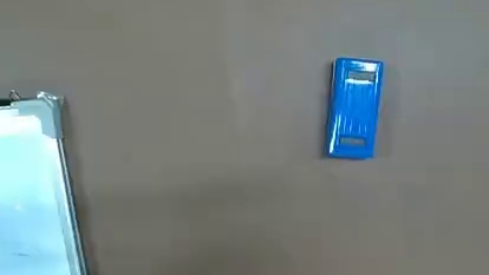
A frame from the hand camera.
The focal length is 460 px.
From where the picture was taken, the blue eraser is about 0.501 meters away.
The true length of the blue eraser, not its pixel size, is 0.107 meters.
A grasp on the blue eraser requires a jaw opening of about 0.054 meters.
